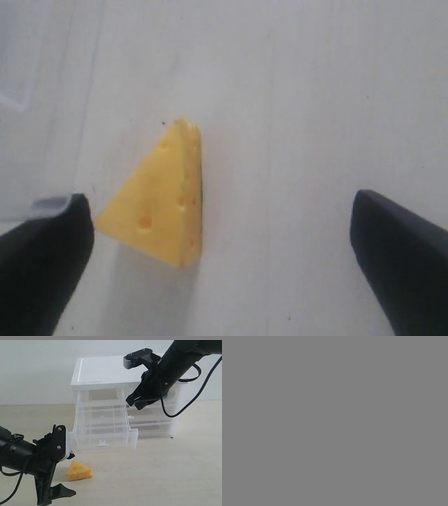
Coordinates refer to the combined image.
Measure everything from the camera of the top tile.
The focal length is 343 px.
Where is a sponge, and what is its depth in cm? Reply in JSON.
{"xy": [159, 209], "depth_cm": 16.4}
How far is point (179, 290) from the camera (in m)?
0.19
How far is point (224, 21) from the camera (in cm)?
21.4
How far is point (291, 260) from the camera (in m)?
0.18
